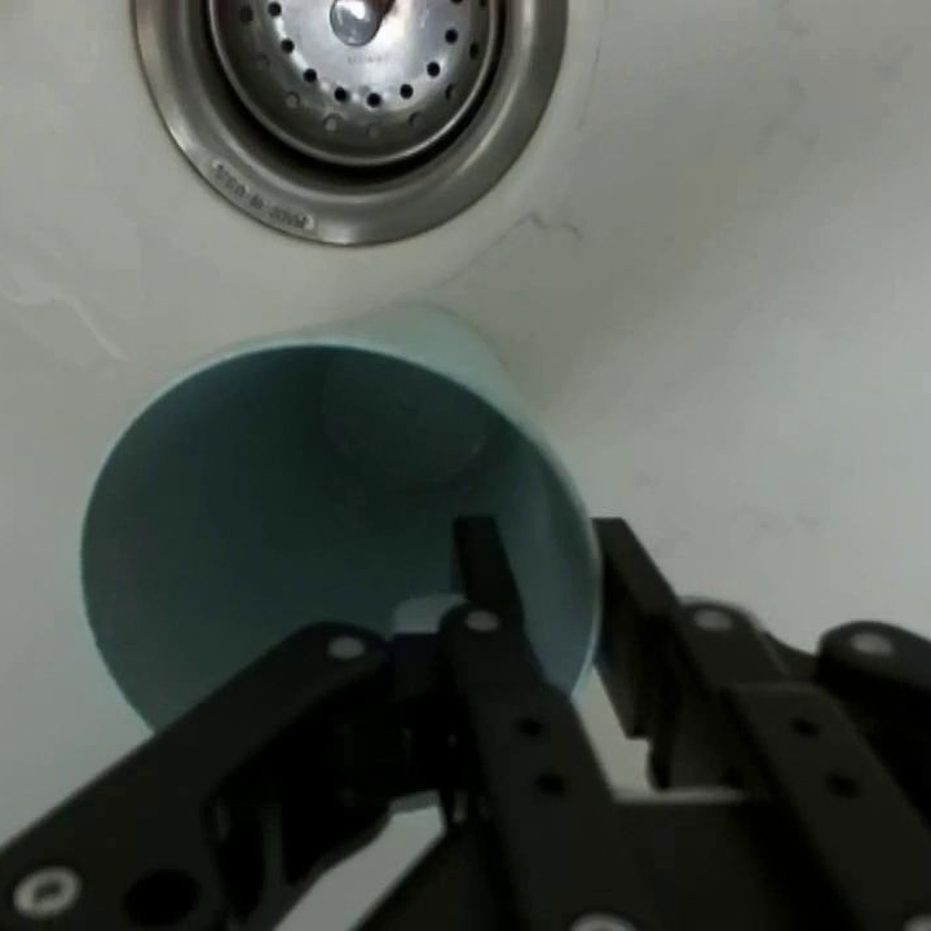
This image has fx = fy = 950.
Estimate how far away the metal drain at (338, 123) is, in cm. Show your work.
Physical size ≈ 10.7 cm
Edge pixels: (163, 123), (539, 123)
Size in the image = 539 − 163 = 376 px
Distance from the camera = focal length × physical size ÷ size in the image = 950 × 10.7 ÷ 376 = 27.0 cm
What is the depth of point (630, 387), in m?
0.286
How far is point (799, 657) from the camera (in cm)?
12.8
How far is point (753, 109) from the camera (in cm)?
25.1
